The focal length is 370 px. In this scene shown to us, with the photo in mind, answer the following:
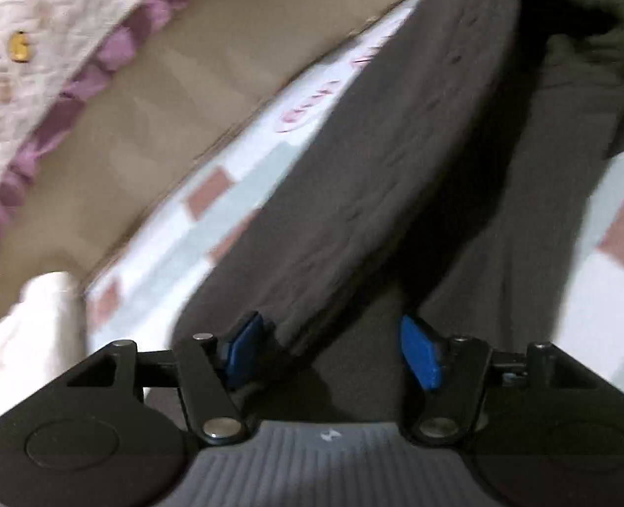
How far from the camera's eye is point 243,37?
42.7 centimetres

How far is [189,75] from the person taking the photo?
1.403ft

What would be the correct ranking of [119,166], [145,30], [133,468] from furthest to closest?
[119,166]
[145,30]
[133,468]

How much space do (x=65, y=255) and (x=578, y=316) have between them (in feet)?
2.006

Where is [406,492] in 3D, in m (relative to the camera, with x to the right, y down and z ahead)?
(0.014, 0.037, 0.046)

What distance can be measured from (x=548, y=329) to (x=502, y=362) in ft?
0.291

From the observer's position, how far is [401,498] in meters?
0.045

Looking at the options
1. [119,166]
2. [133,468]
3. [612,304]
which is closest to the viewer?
[133,468]

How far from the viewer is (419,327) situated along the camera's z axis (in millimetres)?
121

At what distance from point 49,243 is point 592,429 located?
23.77 inches

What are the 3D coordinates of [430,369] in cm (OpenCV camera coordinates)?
(3.3, 3.3, 9.6)

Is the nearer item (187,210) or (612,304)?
(612,304)

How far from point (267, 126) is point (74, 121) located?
25.6cm

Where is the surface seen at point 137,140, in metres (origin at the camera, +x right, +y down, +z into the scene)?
(-0.238, -0.150, 0.444)

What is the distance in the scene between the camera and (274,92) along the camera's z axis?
1.624 ft

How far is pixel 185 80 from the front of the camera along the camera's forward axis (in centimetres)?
42.8

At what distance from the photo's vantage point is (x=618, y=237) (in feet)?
0.532

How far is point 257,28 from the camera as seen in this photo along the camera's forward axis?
427 mm

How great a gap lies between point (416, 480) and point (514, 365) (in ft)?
0.185

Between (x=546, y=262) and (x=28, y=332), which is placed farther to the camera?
(x=28, y=332)

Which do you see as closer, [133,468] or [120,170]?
[133,468]

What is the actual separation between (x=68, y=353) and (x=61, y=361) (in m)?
0.024

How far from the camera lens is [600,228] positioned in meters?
0.171
